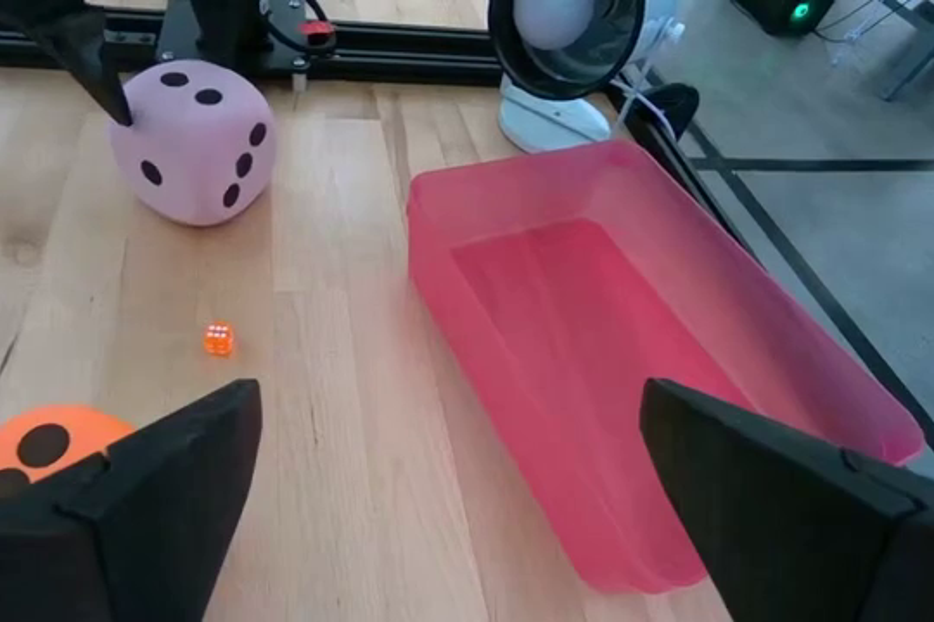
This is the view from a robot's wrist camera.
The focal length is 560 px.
Euclidean distance to the red tray located at (824, 415) from fingertips:
32.0 cm
